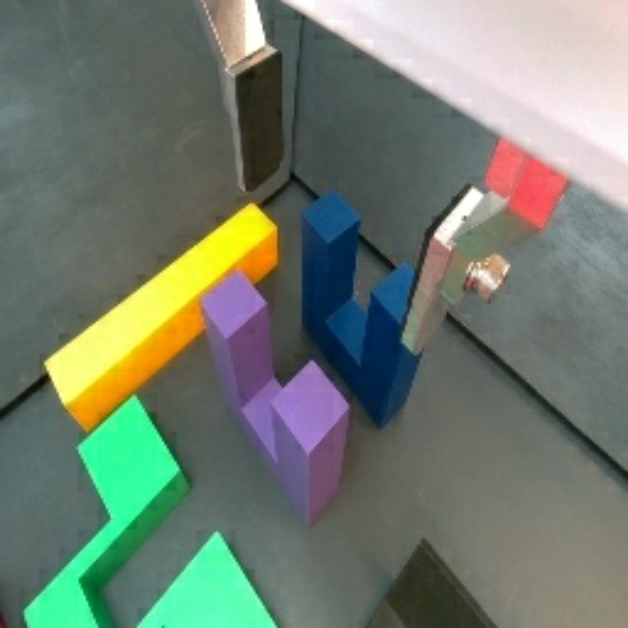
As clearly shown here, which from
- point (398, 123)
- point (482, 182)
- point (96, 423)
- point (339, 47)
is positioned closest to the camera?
point (96, 423)

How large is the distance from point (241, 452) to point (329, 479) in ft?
0.27

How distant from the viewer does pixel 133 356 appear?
0.30m

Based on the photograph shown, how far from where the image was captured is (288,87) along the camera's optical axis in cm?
42.4

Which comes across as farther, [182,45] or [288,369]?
[182,45]

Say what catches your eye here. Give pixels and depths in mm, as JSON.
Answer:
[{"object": "blue block", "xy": [356, 307], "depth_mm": 313}]

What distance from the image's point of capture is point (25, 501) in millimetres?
276

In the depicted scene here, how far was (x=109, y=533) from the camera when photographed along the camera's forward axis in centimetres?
23.8

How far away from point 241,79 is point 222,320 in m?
0.12

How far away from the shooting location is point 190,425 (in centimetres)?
30.4

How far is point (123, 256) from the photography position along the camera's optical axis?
34.4 cm

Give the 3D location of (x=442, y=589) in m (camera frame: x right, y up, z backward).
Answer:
(0.079, -0.120, -0.222)

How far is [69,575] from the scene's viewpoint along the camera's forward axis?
0.745 feet

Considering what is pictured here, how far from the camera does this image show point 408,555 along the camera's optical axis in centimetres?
26.1

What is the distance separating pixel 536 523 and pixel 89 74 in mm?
440

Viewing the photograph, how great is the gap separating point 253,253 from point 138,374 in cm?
12.4

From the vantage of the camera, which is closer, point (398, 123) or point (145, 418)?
point (145, 418)

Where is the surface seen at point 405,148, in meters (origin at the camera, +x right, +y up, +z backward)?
(0.093, 0.118, -0.358)
